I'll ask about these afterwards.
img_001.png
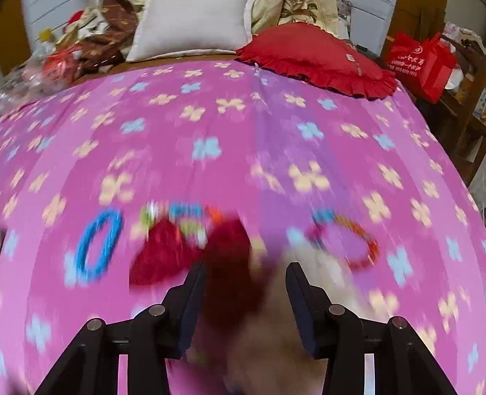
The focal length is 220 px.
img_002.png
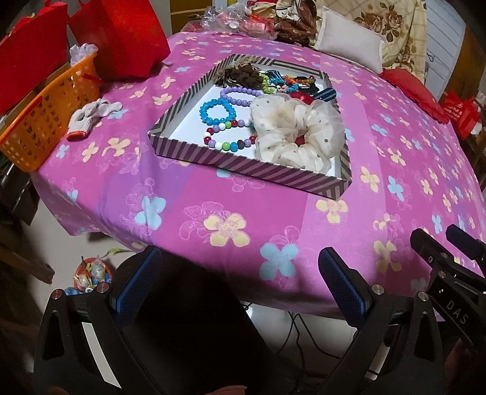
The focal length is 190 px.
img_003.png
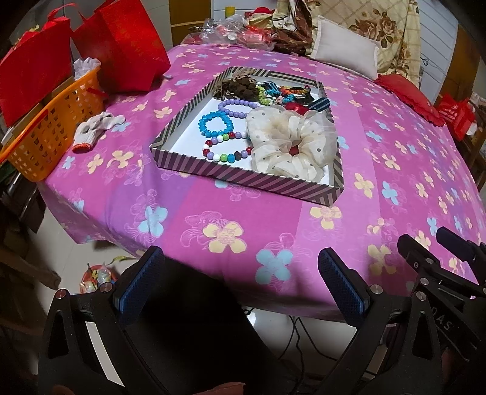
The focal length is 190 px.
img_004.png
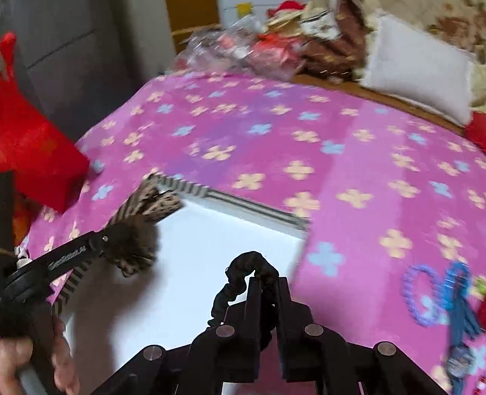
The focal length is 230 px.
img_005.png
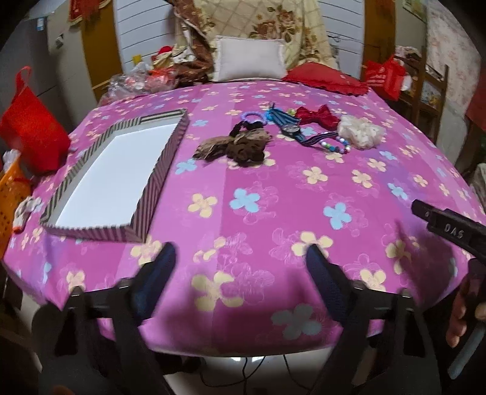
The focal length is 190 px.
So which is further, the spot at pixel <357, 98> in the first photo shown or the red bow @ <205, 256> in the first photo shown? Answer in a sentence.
The spot at pixel <357, 98> in the first photo shown lies farther out.
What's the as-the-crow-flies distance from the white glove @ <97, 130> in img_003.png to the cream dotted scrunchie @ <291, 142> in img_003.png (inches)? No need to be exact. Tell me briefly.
Roughly 14 inches in a straight line.
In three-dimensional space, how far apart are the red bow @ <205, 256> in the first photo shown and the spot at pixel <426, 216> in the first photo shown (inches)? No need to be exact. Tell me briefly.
Best guess: 11 inches.
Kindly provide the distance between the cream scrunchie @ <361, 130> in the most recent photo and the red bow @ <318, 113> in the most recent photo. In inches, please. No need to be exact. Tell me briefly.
~4 inches
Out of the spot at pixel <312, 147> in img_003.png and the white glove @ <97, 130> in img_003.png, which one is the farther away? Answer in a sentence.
I think the white glove @ <97, 130> in img_003.png.
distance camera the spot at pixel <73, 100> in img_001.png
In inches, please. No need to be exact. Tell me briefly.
Roughly 14 inches from the viewpoint.
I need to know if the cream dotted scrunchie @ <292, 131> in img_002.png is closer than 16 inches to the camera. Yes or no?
Yes
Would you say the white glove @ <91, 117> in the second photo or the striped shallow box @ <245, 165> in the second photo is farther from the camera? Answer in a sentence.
The more distant is the white glove.
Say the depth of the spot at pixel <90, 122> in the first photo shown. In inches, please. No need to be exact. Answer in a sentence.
I'd estimate 12 inches.
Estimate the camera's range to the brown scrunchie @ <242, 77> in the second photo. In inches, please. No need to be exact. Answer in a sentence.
Its depth is about 12 inches.
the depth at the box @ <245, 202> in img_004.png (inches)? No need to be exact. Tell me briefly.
Estimated at 10 inches.
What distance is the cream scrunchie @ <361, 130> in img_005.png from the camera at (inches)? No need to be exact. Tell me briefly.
12 inches, roughly.
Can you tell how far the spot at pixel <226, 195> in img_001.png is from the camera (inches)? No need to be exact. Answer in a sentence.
That's 9 inches.
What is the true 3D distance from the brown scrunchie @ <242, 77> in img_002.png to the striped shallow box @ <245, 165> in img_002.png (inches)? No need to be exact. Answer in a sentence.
It comes to 8 inches.
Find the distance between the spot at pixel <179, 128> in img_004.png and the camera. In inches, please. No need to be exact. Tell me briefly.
Roughly 18 inches.
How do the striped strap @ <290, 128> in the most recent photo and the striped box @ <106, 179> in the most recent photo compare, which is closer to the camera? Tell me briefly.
The striped box, it seems.
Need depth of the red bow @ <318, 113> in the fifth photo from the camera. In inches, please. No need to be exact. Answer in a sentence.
It's roughly 15 inches from the lens.
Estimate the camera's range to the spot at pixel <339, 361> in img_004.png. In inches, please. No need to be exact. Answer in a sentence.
I'd estimate 2 inches.
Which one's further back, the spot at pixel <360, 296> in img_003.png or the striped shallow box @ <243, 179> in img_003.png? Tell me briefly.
the striped shallow box @ <243, 179> in img_003.png
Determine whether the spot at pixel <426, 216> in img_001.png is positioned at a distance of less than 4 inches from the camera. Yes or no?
No
